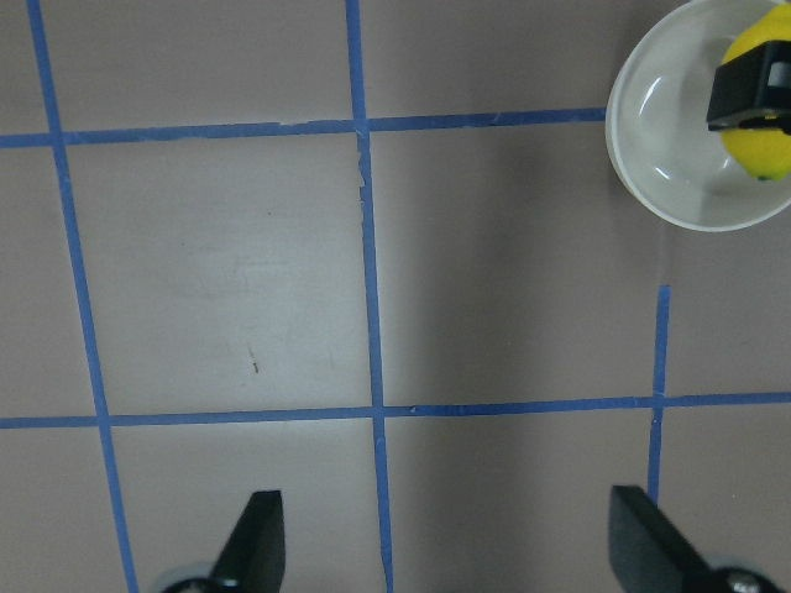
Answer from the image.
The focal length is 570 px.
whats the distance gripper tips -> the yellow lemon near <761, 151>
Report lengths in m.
About 0.294m straight-line.
